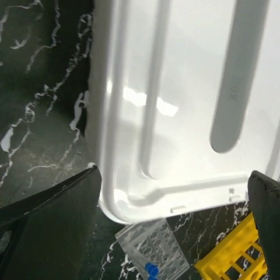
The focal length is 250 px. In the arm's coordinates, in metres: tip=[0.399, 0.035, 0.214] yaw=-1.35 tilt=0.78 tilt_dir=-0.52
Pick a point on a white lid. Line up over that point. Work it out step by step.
White lid: at (178, 88)
Spot straight below the gripper: (140, 150)
Gap right in the picture ≈ 0.031 m
Gap up in the picture ≈ 0.043 m
Picture right, in the arm's axes = (cos(yaw), sin(yaw)) = (cos(-1.35), sin(-1.35)) = (0.219, -0.976)
Picture up, in the arm's axes = (-sin(yaw), cos(yaw)) = (0.976, 0.219)
Move = gap right × picture right + gap up × picture up = 0.031 × (0.219, -0.976) + 0.043 × (0.976, 0.219) = (0.049, -0.021) m
Goal = tip + move = (0.399, 0.035) + (0.049, -0.021) = (0.448, 0.014) m
Distance to move = √(0.049² + (-0.021)²) = 0.053 m
Already lined up (within 0.02 m)? 0.053 ≥ 0.02, so no
